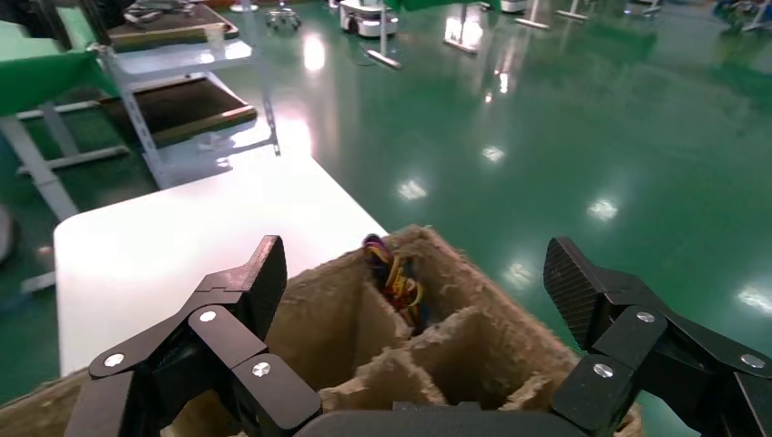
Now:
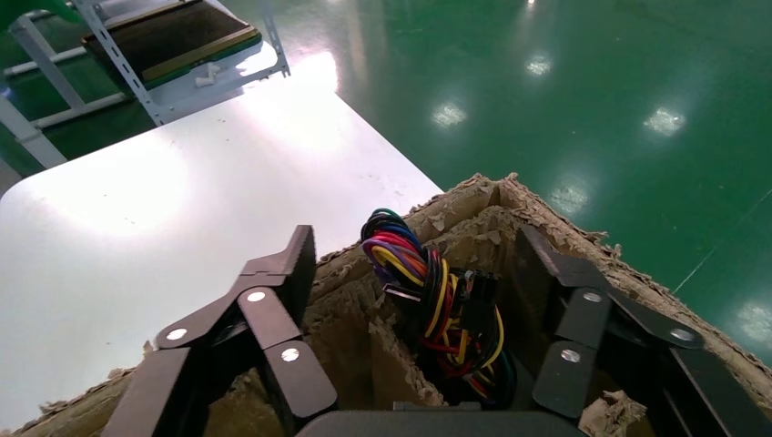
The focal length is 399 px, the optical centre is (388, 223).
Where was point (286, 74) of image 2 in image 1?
[276, 147]
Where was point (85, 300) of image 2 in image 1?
[132, 308]
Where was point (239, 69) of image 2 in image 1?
[237, 140]
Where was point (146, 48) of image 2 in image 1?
[156, 115]
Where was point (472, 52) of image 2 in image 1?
[433, 138]
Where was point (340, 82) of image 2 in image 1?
[320, 154]
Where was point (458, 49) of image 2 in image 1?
[422, 135]
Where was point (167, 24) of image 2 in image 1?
[175, 96]
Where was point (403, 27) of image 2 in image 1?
[376, 113]
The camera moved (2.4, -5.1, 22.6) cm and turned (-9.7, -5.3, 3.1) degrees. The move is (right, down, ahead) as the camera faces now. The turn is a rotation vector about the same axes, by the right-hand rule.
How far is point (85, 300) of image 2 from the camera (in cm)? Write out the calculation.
Same point in image 1: (132, 308)
Lens distortion: small
Corrected for the turn = (132, 308) rotated by (9.7, 5.3, -3.1) degrees = (189, 248)
Shift in x = 189 - 85 = 104 px
Pixels from centre = 189 - 388 = -199 px
Depth = (focal length * move right - pixels from centre * move ahead) / shift = (399 * 2.4 - (-199) * 22.6) / 104 = (957.6 - (-4497.4)) / 104 = 5455 / 104 = 52.5 cm
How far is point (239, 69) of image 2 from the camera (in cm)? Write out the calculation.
Same point in image 1: (237, 140)
Lens distortion: small
Corrected for the turn = (237, 140) rotated by (9.7, 5.3, -3.1) degrees = (266, 78)
Shift in x = 266 - 239 = 27 px
Pixels from centre = 266 - 388 = -122 px
Depth = (focal length * move right - pixels from centre * move ahead) / shift = (399 * 2.4 - (-122) * 22.6) / 27 = (957.6 - (-2757.2)) / 27 = 3714.8 / 27 = 137.6 cm
